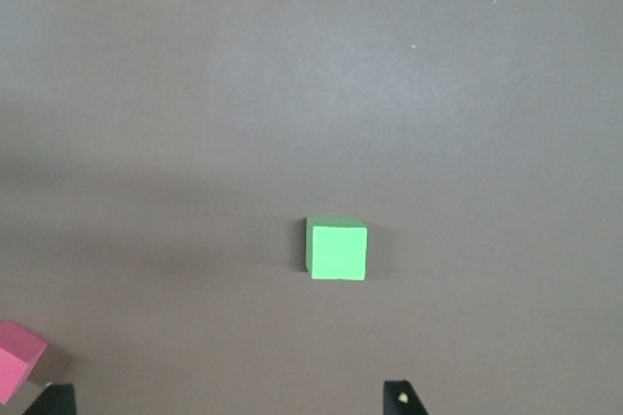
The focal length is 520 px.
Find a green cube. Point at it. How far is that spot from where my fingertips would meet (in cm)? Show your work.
Where the fingertips would meet: pixel (231, 388), depth ≈ 16.4 cm
Green cube: pixel (336, 240), depth ≈ 56.8 cm
Ahead = object depth - fingertip depth = 56.8 - 16.4 = 40.4 cm
Right of the fingertips ≈ 8.7 cm
Down from the fingertips ≈ -1.5 cm
Distance = sqrt(ahead^2 + right^2 + down^2) = sqrt(40.4^2 + 8.7^2 + (-1.5)^2) = 41.4 cm
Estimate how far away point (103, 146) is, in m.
0.612
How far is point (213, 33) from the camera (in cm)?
59.2
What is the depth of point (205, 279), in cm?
63.7
